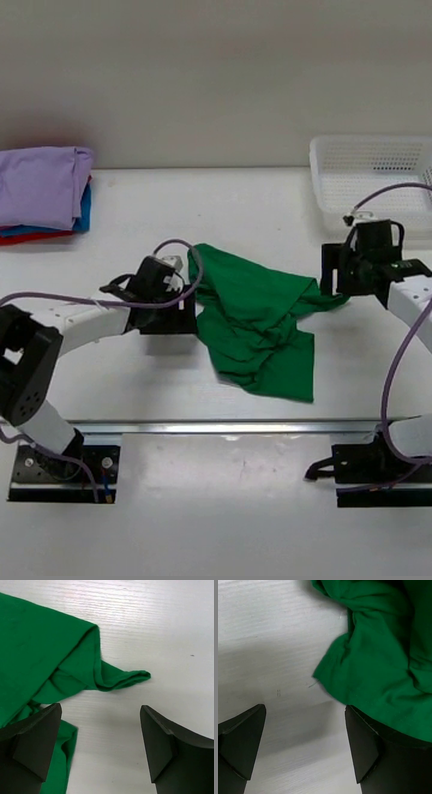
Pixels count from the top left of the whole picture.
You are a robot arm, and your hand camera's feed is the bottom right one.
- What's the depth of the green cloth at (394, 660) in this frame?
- around 17.1 cm
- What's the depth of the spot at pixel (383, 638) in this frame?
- around 15.8 cm
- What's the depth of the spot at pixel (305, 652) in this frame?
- around 14.4 cm
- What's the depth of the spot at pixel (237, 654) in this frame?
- around 12.4 cm
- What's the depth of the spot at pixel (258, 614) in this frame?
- around 12.0 cm
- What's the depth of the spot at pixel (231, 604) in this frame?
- around 11.2 cm
